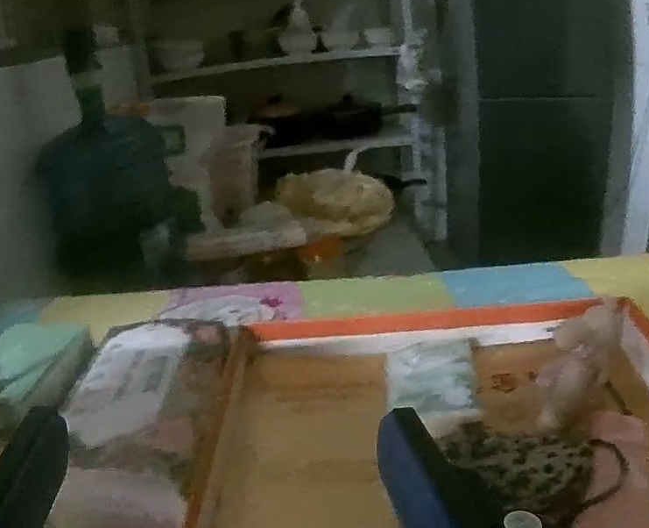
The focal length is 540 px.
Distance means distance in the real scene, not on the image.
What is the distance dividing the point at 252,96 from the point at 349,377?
1.931 m

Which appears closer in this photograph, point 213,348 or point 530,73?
point 213,348

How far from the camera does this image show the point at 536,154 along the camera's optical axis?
6.245 feet

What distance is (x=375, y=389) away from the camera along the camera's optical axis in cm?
34.6

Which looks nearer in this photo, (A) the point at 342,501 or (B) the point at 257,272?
(A) the point at 342,501

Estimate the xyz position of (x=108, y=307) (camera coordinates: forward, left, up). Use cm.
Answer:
(48.6, 20.6, -4.2)

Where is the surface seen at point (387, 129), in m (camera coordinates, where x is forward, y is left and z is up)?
(2.068, -0.257, 0.523)

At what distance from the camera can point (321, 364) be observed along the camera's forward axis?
1.224ft

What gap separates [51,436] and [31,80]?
3.642 ft

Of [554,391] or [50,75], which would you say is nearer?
[554,391]

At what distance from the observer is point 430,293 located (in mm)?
473

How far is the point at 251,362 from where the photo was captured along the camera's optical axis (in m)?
0.379

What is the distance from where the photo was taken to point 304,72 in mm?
2110

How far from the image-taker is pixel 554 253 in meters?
2.111

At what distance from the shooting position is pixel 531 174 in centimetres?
193.6

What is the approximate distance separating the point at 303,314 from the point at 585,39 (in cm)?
185.4

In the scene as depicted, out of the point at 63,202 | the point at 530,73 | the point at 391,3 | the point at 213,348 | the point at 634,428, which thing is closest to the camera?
the point at 634,428

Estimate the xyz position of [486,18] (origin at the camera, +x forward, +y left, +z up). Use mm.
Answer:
(1674, -589, 832)

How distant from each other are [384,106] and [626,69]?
3.441 ft

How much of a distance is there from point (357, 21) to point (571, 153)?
970mm

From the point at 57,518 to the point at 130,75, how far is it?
1.795 meters

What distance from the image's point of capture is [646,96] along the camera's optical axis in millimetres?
1776

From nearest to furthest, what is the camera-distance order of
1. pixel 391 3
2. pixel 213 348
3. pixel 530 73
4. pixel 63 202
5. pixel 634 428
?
pixel 634 428 < pixel 213 348 < pixel 63 202 < pixel 530 73 < pixel 391 3
